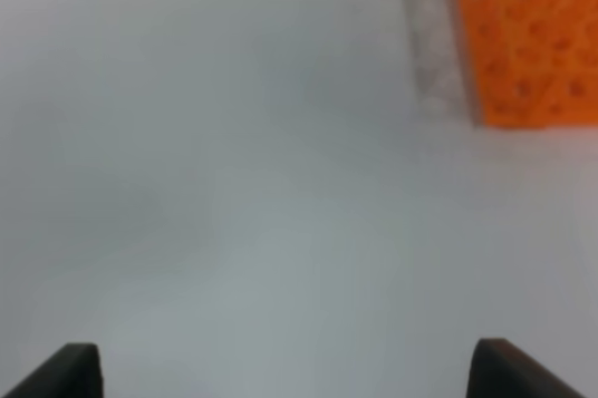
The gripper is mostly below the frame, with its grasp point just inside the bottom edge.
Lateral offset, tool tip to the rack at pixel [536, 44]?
16.6 cm right
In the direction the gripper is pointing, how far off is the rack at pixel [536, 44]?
33.4 cm
